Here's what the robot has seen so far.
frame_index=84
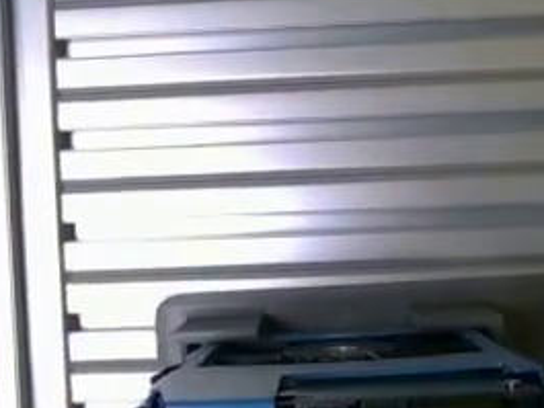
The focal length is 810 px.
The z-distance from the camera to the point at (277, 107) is 35.0 cm.
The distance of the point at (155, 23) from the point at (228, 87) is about 4.3 cm.
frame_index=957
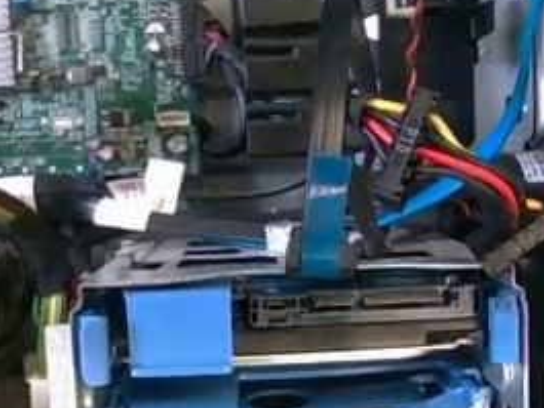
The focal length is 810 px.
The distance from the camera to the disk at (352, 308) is 21.2 cm.
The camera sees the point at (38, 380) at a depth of 25.8 cm.
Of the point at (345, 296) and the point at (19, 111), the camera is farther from the point at (19, 111).
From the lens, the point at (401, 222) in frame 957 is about 28.2 cm away.
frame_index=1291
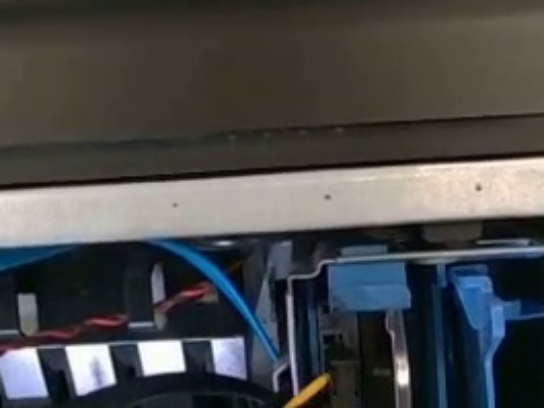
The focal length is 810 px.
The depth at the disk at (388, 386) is 17.4 cm.
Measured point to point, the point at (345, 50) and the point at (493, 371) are 9.0 cm apart.
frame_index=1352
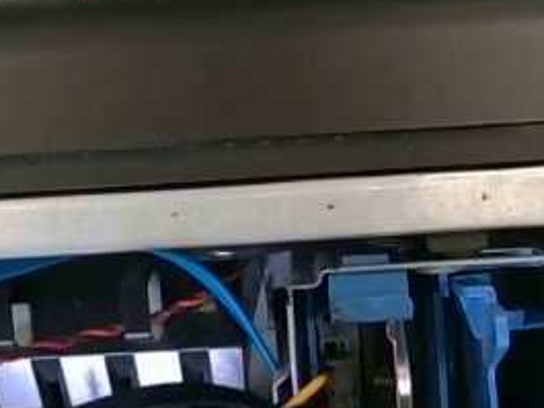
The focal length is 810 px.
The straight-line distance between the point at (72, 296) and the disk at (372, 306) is 9.2 cm.
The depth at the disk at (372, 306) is 16.1 cm.
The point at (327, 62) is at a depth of 14.6 cm.
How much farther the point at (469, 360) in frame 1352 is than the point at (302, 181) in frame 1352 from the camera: 4.6 cm.
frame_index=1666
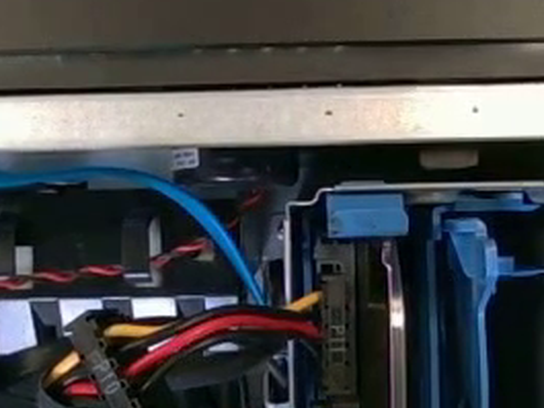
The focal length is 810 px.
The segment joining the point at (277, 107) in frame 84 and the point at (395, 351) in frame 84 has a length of 12.6 cm.
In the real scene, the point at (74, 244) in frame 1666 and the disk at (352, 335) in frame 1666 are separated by 8.8 cm, point to point.
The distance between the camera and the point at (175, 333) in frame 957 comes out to 20.4 cm.
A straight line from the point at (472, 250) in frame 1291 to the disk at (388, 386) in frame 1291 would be 3.5 cm long.
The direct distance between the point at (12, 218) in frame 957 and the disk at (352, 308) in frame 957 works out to 12.3 cm.
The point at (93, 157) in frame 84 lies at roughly 35.6 cm from the camera.
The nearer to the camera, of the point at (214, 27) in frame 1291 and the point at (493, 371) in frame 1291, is the point at (214, 27) in frame 1291.
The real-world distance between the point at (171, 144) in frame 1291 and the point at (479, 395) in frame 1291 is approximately 10.1 cm.
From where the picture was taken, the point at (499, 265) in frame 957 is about 19.7 cm away.
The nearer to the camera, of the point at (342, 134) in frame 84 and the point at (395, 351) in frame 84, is the point at (395, 351) in frame 84.
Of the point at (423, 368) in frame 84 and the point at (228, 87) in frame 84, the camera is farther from the point at (228, 87) in frame 84.
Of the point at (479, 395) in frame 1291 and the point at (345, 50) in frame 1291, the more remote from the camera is the point at (479, 395) in frame 1291.
